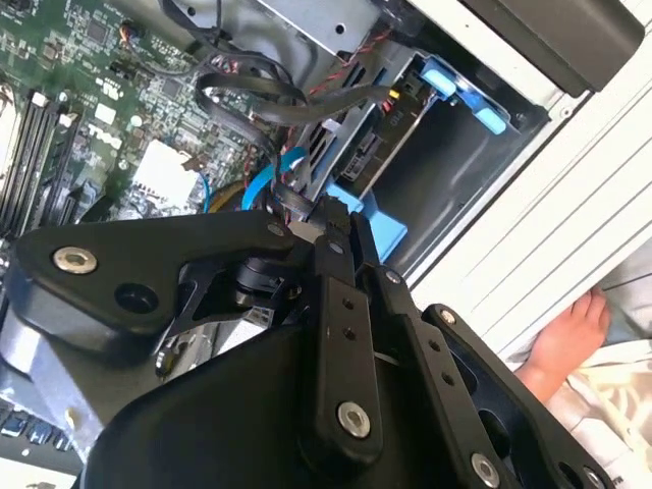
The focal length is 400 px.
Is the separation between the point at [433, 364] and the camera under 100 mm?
yes

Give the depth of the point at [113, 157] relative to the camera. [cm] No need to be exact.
roughly 33 cm

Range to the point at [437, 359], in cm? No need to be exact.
roughly 9 cm

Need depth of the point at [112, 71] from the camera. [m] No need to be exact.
roughly 0.30 m

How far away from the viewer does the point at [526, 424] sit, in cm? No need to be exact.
roughly 9 cm

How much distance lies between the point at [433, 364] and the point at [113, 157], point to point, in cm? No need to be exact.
roughly 33 cm

